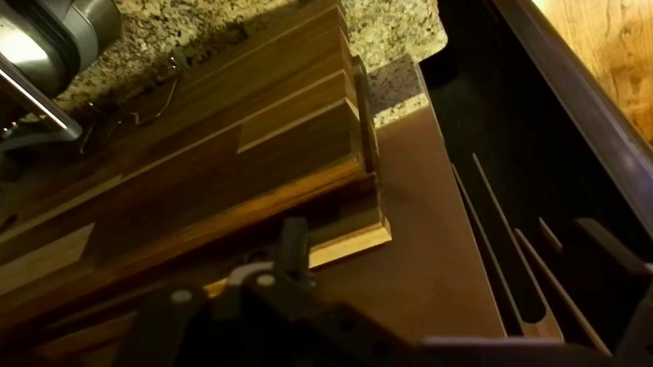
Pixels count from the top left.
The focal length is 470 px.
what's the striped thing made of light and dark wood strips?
a wooden cutting board

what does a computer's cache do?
It keeps recently or often used data close at hand so it can be accessed faster.

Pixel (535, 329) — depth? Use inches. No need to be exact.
Roughly 13 inches

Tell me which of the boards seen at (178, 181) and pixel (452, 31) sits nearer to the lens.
The boards seen at (178, 181)

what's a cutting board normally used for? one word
Chopping

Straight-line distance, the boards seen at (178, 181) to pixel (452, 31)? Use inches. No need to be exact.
Roughly 20 inches

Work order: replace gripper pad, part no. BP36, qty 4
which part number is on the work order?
BP36

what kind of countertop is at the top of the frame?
It's a speckled, granite-look countertop.

